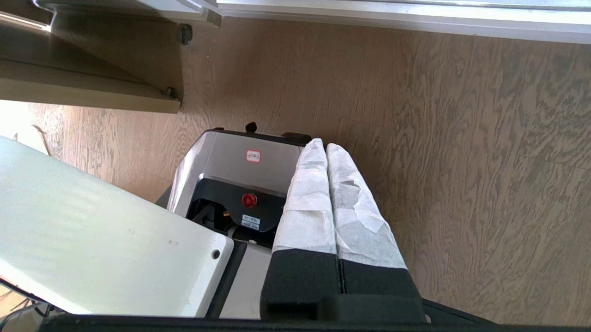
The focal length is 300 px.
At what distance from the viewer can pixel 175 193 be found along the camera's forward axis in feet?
2.245

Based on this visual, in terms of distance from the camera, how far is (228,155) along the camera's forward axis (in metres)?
0.589

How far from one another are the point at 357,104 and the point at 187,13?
53.6 cm

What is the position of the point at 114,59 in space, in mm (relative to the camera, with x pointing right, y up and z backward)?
(-660, 391, -1066)

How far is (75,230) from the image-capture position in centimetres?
23.1

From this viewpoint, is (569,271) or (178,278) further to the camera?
(569,271)

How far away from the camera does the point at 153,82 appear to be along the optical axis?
99.9cm

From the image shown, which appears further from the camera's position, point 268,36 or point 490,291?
point 268,36

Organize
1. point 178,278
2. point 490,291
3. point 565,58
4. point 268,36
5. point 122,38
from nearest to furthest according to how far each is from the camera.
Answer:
point 178,278
point 565,58
point 490,291
point 268,36
point 122,38

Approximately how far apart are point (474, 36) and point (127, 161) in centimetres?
114.4

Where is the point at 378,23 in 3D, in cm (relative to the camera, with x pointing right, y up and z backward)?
(18.1, 32.2, -66.5)

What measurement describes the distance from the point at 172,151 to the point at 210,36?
1.288ft

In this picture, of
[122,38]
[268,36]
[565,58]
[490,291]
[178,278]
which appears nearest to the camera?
[178,278]

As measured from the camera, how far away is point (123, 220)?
0.259 meters

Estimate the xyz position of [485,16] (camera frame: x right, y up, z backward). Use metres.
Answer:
(0.342, 0.276, -0.539)

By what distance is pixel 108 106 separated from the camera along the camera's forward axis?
743mm

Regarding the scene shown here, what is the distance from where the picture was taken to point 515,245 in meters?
0.611

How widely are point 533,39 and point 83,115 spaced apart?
4.764 ft

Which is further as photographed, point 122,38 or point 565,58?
point 122,38

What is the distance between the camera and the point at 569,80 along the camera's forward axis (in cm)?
54.9

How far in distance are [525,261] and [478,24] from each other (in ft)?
1.586

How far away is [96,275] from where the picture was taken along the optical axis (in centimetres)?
24.3

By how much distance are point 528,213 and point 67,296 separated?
739 millimetres
